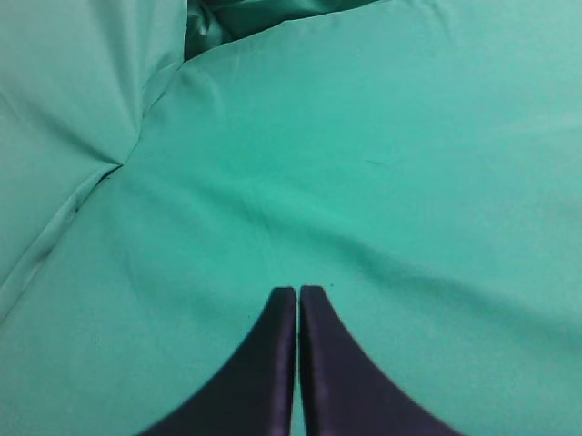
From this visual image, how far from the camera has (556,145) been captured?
327mm

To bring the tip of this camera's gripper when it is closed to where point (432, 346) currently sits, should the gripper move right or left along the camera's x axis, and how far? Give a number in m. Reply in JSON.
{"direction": "right", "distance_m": 0.075}

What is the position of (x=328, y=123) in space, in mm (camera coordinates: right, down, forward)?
(34, -72, 407)

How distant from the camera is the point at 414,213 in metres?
0.310

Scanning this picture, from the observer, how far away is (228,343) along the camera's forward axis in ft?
0.921

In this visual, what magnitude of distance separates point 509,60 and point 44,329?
44.8cm

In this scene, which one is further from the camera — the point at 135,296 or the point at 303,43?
the point at 303,43

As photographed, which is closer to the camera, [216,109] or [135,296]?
[135,296]

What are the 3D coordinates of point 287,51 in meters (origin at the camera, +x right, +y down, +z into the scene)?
(-0.004, -0.177, 0.521)

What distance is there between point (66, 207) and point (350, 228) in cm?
25.3

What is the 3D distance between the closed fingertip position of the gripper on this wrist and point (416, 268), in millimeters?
176

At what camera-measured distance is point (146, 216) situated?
0.380 m

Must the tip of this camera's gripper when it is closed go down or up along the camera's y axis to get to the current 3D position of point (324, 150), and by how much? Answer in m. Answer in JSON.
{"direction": "up", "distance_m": 0.077}

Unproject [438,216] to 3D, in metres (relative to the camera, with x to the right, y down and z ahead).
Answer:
(0.100, 0.009, 0.303)

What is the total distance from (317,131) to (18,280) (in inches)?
10.79

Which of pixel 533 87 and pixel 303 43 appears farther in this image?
pixel 303 43

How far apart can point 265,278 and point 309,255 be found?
3.4cm

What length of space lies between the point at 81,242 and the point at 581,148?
393 millimetres

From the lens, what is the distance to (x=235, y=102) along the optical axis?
0.471 metres

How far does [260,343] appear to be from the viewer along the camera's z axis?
0.087 meters

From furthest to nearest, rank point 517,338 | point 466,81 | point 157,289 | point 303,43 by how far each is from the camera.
1. point 303,43
2. point 466,81
3. point 157,289
4. point 517,338

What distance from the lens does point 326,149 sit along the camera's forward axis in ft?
1.253

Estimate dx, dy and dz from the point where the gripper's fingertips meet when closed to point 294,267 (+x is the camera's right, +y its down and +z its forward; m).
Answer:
(0.000, 0.012, 0.186)

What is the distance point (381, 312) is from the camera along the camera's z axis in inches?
10.56

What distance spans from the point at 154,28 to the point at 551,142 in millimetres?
406

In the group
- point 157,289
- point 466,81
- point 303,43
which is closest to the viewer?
point 157,289

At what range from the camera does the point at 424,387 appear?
0.767ft
